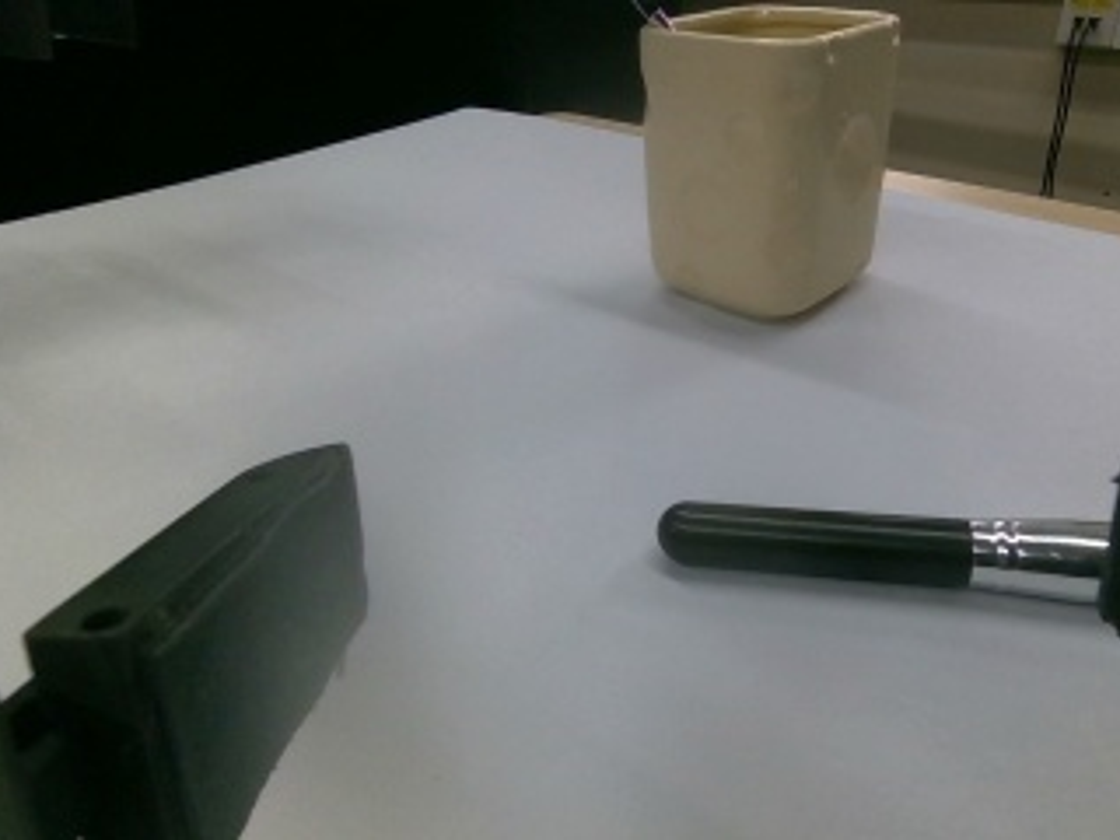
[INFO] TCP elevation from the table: 3.1 inches.
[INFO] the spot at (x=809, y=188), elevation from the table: 2.3 inches.
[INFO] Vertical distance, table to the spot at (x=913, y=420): 0.0 inches.
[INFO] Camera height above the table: 5.9 inches.
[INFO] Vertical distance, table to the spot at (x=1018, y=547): 0.6 inches.
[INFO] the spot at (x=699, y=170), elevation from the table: 2.4 inches.
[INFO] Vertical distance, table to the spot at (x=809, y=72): 3.9 inches.
